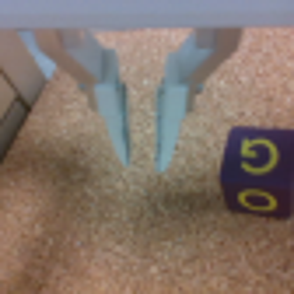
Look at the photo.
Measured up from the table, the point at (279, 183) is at 3 cm.
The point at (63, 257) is 0 cm above the table.
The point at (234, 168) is 3 cm above the table.
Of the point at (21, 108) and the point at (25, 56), the point at (21, 108) is lower.
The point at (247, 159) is 3 cm above the table.
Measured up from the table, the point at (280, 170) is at 3 cm.
